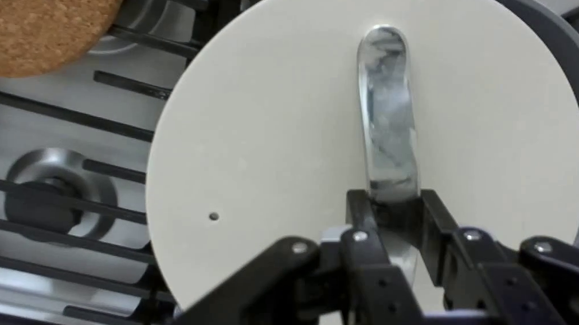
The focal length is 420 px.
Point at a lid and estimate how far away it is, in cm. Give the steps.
Location: (276, 125)
Opposite edges: (149, 159), (571, 87)
Apparent span = sqrt((571 - 149)^2 + (159 - 87)^2) = 428 px
Actual span: about 17.7 cm
Depth = focal length * actual span / apparent span = 420 * 17.7 / 428 = 17.4 cm
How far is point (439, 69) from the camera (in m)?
0.170
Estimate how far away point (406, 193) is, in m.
0.159
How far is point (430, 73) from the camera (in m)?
0.170
